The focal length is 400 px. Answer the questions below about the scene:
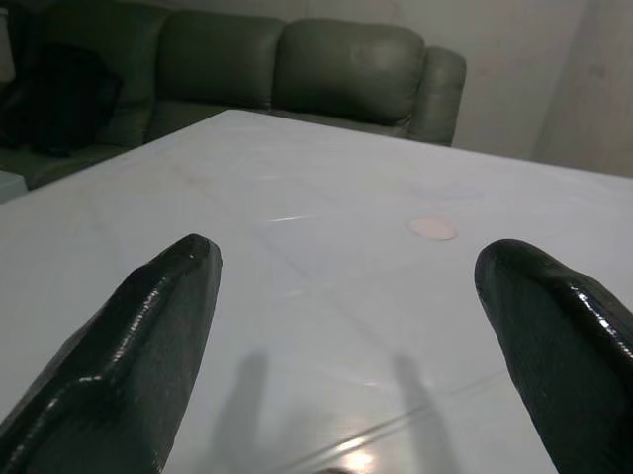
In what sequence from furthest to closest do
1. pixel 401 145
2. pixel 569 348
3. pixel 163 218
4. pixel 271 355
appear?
pixel 401 145, pixel 163 218, pixel 271 355, pixel 569 348

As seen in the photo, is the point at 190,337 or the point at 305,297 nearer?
the point at 190,337

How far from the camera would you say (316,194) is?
44.9 cm

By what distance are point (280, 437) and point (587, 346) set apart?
5.91 inches

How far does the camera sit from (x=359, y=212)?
41.8cm

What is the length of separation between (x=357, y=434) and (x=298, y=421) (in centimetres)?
2.8

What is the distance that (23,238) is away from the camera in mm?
301

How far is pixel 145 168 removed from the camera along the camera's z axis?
1.513 ft

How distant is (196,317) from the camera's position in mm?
83

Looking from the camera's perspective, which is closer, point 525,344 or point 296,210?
point 525,344

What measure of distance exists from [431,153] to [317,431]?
0.724 meters

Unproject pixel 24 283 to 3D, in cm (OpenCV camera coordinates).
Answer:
(-18.5, 3.2, 25.4)

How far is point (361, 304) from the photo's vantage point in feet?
0.907

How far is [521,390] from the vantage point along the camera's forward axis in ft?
0.276

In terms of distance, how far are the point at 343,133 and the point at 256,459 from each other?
2.467 ft

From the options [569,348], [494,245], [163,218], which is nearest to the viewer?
[569,348]

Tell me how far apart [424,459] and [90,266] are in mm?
243

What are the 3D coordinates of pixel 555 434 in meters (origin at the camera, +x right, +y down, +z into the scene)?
(0.044, 0.037, 0.073)

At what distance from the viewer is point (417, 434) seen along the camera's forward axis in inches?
7.44

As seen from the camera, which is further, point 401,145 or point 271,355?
point 401,145

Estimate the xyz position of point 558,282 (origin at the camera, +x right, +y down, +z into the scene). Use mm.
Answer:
(45, 9, 73)

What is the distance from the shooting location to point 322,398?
0.202 metres

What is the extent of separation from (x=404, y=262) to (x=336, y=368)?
0.458ft
